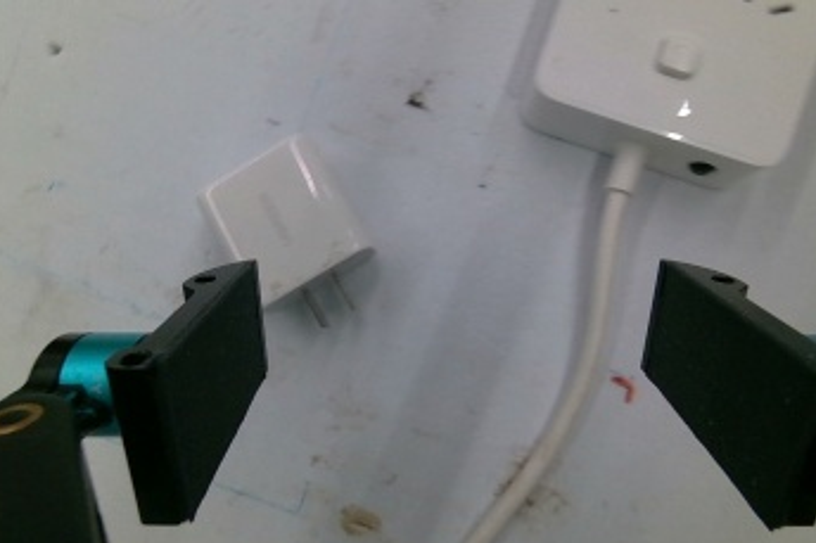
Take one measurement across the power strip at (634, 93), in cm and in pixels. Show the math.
Actual size ≈ 8.9 cm
Opposite edges: (530, 93), (807, 93)
Size in pixels = 807 − 530 = 277 px
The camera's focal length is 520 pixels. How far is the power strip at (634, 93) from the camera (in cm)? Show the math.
Distance = focal length × actual size / size in pixels = 520 × 8.9 / 277 = 16.7 cm
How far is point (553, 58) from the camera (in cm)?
17.3
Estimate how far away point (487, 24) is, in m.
0.204
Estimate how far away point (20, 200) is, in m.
0.214
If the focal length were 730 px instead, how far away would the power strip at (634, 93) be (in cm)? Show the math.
Distance = focal length × actual size / size in pixels = 730 × 8.9 / 277 = 23.5 cm
